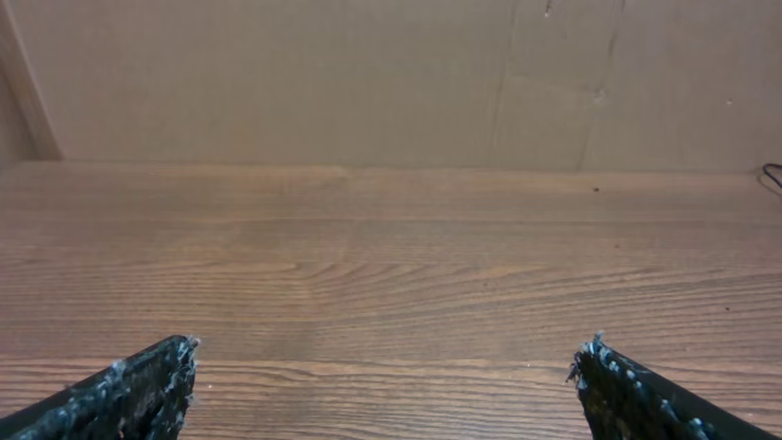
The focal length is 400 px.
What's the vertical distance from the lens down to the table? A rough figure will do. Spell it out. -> twenty-five centimetres
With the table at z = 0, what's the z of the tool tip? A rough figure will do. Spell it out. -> seventeen centimetres
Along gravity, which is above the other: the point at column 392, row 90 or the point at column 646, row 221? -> the point at column 392, row 90
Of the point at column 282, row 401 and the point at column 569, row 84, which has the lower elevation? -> the point at column 282, row 401
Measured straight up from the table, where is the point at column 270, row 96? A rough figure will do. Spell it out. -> ten centimetres
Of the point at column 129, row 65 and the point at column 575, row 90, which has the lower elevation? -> the point at column 575, row 90
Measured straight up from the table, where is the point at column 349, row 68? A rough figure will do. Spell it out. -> fourteen centimetres
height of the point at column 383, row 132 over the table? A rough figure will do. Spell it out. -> five centimetres
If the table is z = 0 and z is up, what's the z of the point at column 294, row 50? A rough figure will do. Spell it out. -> seventeen centimetres
